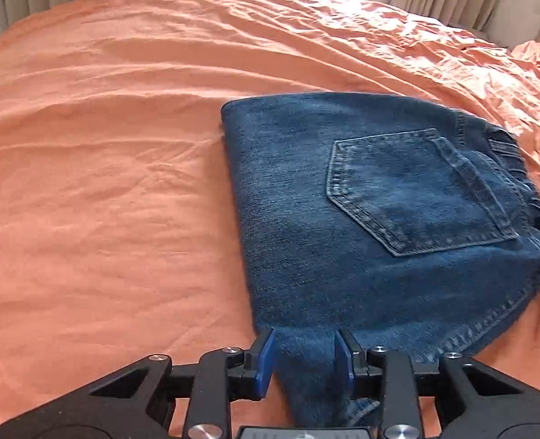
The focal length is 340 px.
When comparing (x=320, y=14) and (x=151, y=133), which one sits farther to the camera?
(x=320, y=14)

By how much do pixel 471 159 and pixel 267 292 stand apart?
0.235 metres

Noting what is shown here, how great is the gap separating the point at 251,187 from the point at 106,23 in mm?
579

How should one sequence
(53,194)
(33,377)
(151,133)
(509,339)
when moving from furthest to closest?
(151,133) → (53,194) → (509,339) → (33,377)

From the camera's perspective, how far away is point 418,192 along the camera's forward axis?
0.248 metres

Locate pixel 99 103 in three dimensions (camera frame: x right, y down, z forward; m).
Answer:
(-0.181, -0.124, 0.303)

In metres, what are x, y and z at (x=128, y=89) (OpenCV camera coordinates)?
(-0.162, -0.149, 0.333)

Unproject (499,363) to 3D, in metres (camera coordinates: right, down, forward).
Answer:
(0.162, 0.100, 0.179)

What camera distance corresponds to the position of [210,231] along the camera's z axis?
9.46 inches

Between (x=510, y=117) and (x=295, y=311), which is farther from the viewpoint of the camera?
(x=510, y=117)

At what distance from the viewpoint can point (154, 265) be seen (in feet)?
0.712

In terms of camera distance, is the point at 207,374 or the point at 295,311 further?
the point at 295,311

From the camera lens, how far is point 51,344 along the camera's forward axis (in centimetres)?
17.0

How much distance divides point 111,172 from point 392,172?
23.5 cm

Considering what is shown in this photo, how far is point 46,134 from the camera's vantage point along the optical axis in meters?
0.281

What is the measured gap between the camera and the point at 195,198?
0.255 meters

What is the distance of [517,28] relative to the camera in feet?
4.184

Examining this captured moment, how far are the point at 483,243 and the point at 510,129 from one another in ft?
1.015

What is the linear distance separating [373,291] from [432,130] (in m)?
0.192

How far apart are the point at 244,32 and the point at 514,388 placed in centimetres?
56.9

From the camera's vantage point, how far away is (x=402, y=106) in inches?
12.12

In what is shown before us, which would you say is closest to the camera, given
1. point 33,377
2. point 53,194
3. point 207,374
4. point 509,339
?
point 207,374

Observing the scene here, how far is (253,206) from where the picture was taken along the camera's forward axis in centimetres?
23.9
